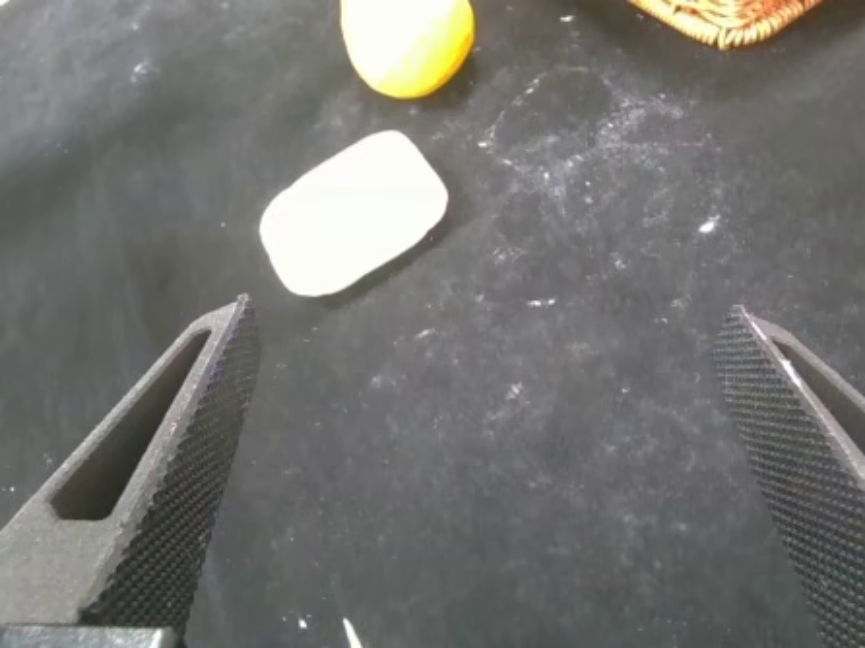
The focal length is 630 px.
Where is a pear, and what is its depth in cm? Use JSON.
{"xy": [408, 39], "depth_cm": 31.3}
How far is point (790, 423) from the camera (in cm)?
8.9
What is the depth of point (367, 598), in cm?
22.7
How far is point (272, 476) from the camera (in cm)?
26.3
